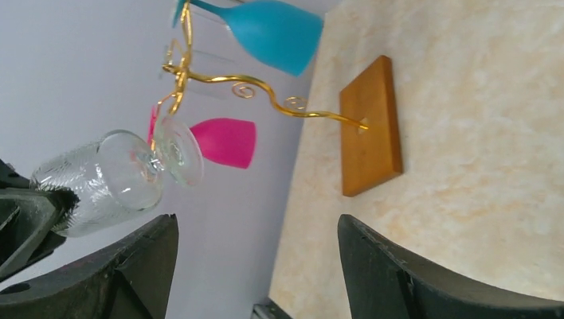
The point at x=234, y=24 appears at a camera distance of 424mm.
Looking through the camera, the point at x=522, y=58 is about 383mm away.
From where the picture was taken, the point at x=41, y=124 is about 664mm away.
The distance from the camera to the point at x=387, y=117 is 529mm.
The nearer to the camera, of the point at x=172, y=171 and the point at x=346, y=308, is the point at x=172, y=171.
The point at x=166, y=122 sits 231mm from the camera.
